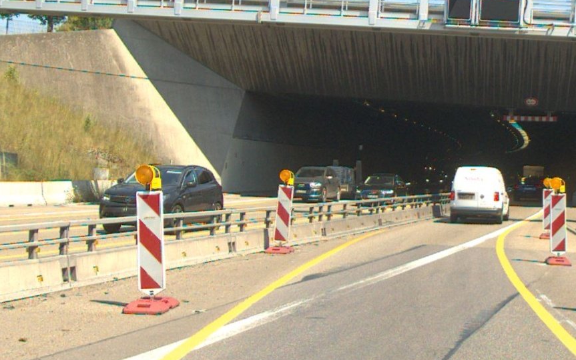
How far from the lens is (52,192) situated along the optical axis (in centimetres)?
4102

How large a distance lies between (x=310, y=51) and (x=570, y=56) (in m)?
14.1

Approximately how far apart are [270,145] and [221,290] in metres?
55.2

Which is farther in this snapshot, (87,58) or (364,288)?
(87,58)

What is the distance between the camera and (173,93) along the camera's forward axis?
6012 centimetres

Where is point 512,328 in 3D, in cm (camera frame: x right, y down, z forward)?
(231, 145, 1096)

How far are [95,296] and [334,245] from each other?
10036 mm

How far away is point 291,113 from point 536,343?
6374cm

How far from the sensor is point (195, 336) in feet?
32.7

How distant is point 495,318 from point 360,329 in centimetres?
172

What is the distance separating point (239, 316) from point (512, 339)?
2.98 metres

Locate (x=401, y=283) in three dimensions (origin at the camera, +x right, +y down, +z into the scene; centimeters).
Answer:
(159, 139, 1504)

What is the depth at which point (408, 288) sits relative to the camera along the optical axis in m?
14.4

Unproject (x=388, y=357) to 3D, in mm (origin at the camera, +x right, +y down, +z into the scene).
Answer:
(849, 1422, 9025)

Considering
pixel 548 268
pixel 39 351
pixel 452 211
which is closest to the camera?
pixel 39 351

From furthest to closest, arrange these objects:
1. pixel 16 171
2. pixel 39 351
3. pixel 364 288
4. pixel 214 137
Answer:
pixel 214 137
pixel 16 171
pixel 364 288
pixel 39 351

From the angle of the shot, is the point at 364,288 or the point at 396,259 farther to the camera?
the point at 396,259

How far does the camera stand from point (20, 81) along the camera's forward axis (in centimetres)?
5408

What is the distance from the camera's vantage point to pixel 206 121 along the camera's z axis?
6089 cm

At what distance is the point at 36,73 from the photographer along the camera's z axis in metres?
55.4

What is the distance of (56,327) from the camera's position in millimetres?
10598

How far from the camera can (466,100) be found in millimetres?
60533

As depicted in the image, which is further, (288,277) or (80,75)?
(80,75)
